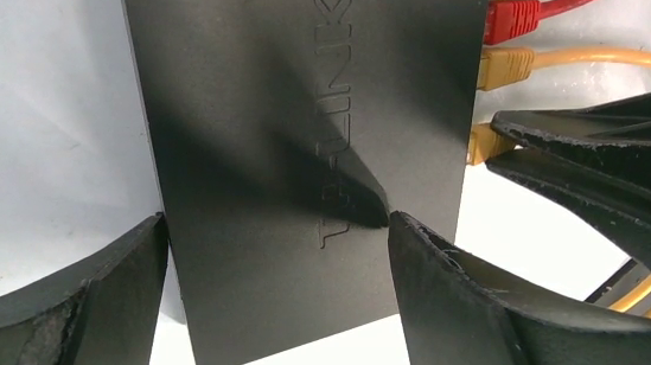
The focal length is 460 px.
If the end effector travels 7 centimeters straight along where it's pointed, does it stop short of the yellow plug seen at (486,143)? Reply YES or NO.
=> NO
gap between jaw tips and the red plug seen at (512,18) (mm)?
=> It's 103 millimeters.
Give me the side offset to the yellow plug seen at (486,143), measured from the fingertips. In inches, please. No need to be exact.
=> For the yellow plug seen at (486,143): 3 inches to the right.
